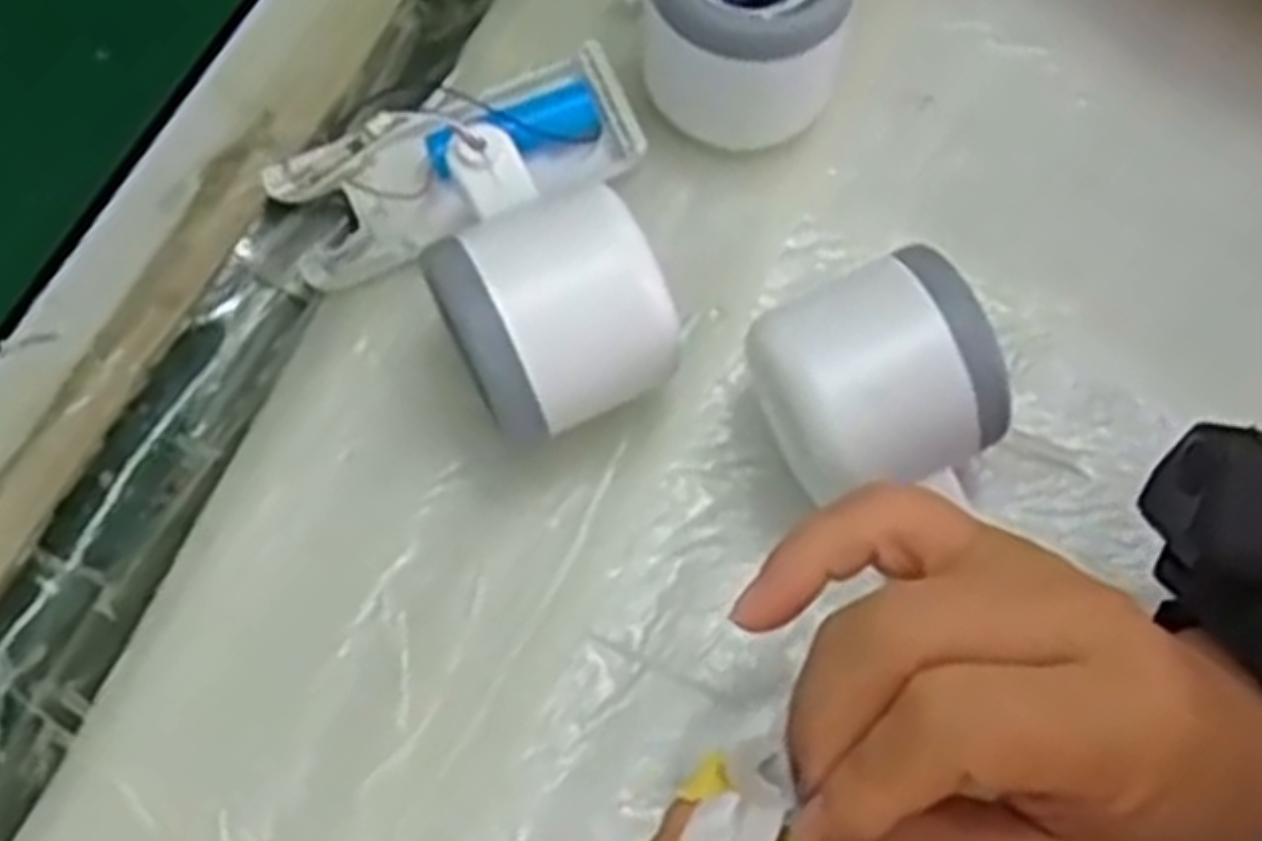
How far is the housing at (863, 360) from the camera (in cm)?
38.3
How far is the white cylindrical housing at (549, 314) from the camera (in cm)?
38.9
